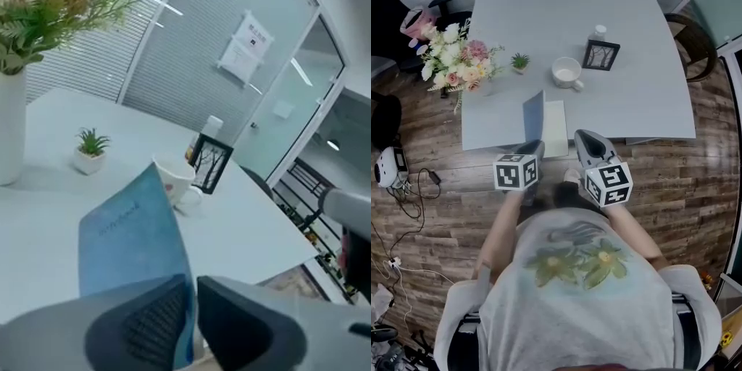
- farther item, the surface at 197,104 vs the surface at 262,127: the surface at 262,127
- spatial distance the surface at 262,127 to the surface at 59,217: 101 inches
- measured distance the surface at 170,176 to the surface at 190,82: 43 inches
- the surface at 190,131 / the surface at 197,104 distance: 14 inches
